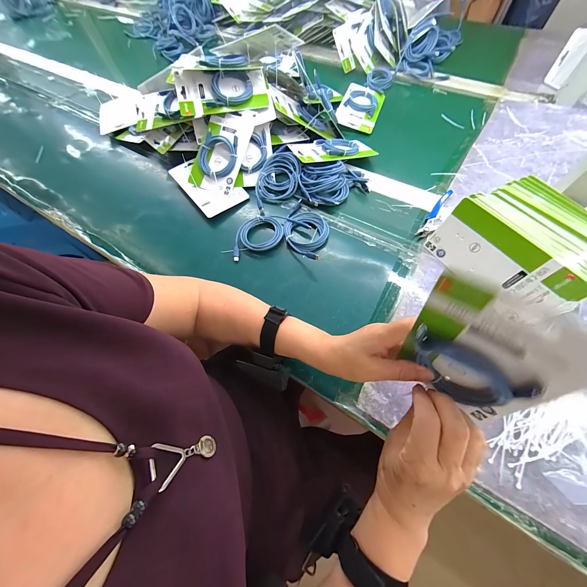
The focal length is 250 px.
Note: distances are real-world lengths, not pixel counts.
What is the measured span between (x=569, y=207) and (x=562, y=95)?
0.498m

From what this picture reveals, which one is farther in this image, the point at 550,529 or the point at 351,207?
the point at 351,207

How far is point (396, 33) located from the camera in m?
0.714

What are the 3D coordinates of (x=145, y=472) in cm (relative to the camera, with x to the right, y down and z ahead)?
(-10.7, 12.9, 18.0)

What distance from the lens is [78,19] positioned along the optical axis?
110.7 centimetres

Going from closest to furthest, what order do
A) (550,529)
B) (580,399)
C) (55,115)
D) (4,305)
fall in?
(4,305) → (550,529) → (580,399) → (55,115)

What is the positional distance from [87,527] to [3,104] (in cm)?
145.0

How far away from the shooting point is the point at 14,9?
108.8 cm

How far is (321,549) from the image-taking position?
0.271 metres

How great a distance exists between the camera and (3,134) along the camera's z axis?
0.958 meters

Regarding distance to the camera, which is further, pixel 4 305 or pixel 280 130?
pixel 280 130

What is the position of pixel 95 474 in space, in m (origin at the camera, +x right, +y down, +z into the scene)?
(-0.125, 0.114, 0.158)

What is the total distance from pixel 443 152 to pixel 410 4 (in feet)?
2.435

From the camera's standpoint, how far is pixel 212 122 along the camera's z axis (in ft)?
1.731

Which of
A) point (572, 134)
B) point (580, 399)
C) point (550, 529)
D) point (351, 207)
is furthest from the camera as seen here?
point (572, 134)

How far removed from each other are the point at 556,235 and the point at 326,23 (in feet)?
2.968

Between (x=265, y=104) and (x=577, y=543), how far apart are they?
2.579 ft

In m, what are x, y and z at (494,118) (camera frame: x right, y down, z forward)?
(0.489, -0.426, 0.610)

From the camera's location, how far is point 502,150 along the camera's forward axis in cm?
56.4

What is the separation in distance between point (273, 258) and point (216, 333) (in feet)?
0.603

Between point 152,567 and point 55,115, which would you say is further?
point 55,115

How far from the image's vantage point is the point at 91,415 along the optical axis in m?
0.168

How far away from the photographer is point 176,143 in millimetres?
563
